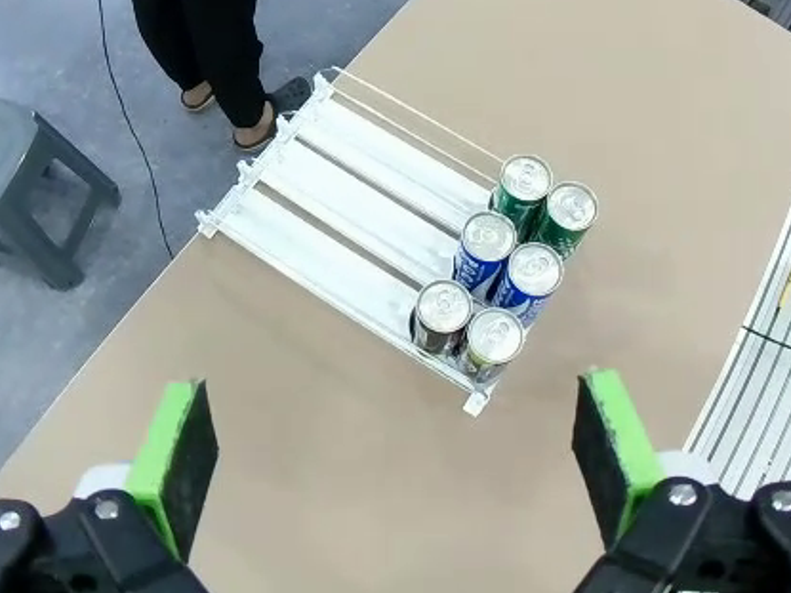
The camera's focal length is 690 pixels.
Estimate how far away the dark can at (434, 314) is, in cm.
63.8
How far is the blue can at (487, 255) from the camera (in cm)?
64.8
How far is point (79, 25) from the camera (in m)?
2.05
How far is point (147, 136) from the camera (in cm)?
187.9
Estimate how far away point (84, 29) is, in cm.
204.0
